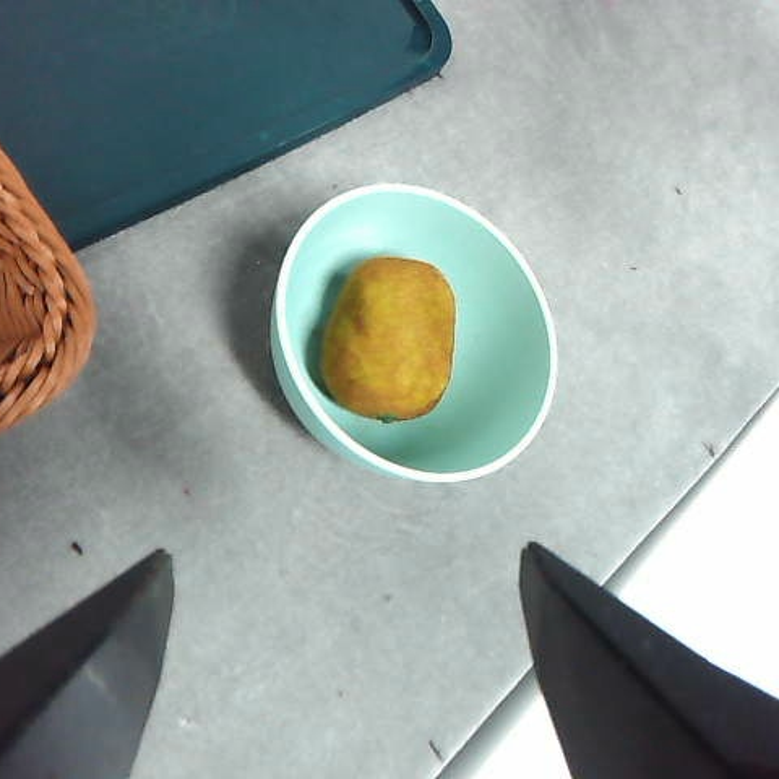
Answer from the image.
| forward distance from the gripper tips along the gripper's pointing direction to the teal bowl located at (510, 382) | 19 centimetres |
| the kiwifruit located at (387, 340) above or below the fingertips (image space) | above |
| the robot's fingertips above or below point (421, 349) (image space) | below |
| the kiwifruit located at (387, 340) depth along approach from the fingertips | 17 centimetres |
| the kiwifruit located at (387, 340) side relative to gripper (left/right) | right |
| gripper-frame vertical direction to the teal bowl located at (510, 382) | down |
